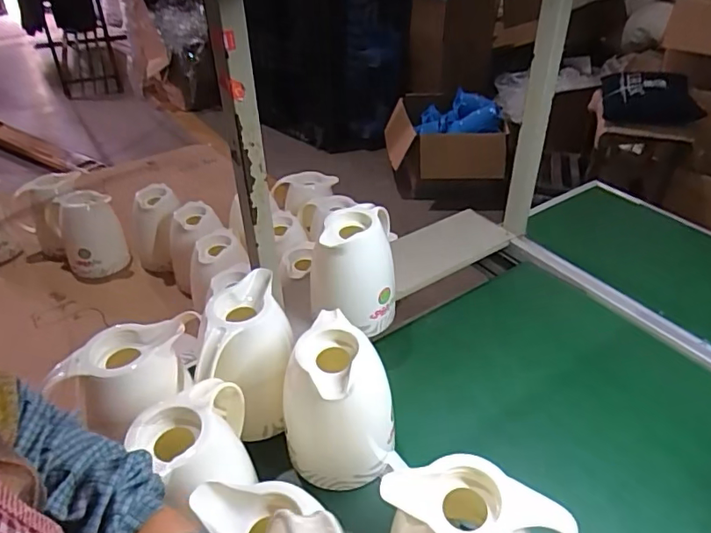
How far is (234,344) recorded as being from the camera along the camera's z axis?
0.690m

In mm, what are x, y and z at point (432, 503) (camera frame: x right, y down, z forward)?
(71, 220, 497)

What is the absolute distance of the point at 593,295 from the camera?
3.290 feet

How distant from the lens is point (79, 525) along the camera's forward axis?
0.370 m

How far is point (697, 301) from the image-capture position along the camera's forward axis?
1.045 metres

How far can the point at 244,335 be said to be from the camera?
0.686 meters

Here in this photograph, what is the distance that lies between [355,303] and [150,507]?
0.512 meters

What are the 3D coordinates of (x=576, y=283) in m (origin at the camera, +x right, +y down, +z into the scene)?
(0.427, 0.033, 1.041)

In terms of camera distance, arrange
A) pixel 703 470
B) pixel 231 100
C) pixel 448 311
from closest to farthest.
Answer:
pixel 231 100 < pixel 703 470 < pixel 448 311

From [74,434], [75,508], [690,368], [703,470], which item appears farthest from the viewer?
[690,368]

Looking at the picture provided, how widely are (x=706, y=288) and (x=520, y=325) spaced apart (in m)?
0.416

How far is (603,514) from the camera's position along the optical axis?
26.91 inches

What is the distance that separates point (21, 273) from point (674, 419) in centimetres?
147.2

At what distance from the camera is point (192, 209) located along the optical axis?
4.204 feet

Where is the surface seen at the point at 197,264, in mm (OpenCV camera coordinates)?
(-328, -5, 1113)

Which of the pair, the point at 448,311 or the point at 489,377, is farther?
the point at 448,311

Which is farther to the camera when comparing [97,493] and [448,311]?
[448,311]

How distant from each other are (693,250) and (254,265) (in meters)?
0.866

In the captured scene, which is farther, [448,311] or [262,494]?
[448,311]

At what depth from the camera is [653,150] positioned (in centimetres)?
219.7

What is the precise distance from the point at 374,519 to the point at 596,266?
729mm

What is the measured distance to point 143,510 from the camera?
1.332 feet

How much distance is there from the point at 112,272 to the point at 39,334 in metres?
0.231
